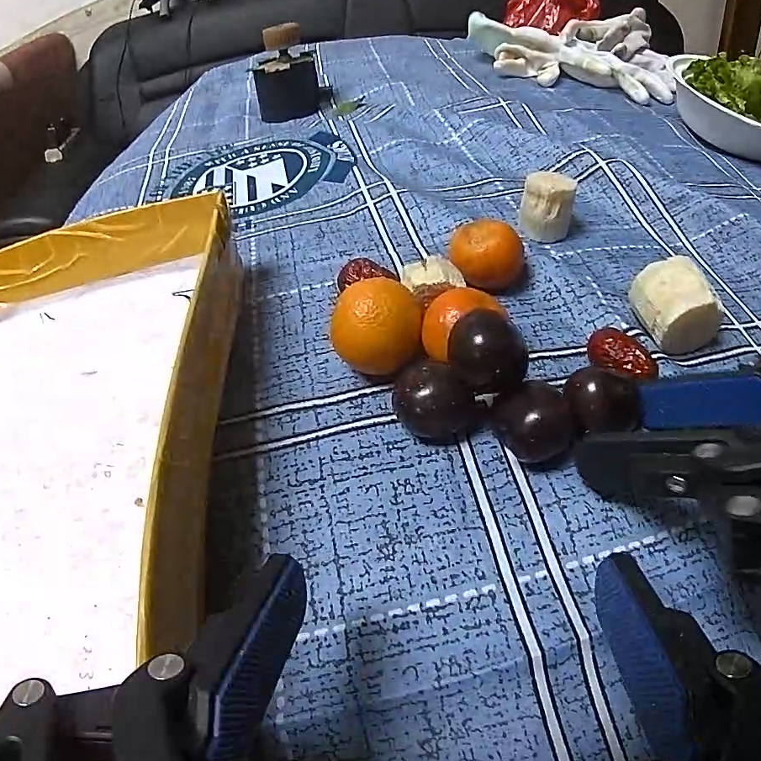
If the small black holder seen at [286, 77] stays put, which way does the dark plum seen at [533, 419] go to reach it, right or left?
=> left
width of the dark plum seen at [533, 419] less than 1 cm? (yes/no)
=> No
Is the small black holder seen at [286, 77] farther from the camera or closer to it than the dark plum seen at [533, 419]?
=> farther
Image-space vertical direction needed to move the dark plum seen at [533, 419] onto the small black holder seen at [286, 77]: up or down?
=> up
